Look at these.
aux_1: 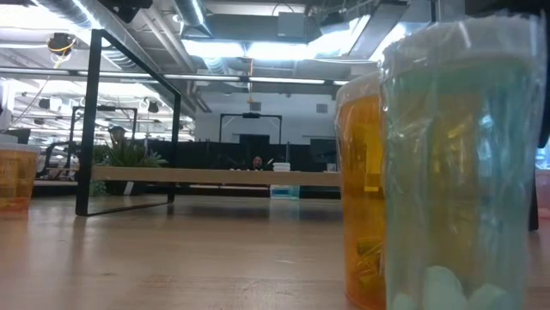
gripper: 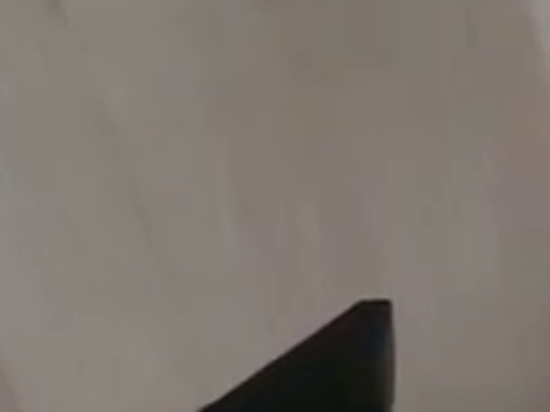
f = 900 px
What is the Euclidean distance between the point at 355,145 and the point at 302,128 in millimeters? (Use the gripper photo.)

12 mm

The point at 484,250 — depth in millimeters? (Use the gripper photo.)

199 mm

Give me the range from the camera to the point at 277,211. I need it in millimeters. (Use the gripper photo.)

207 mm

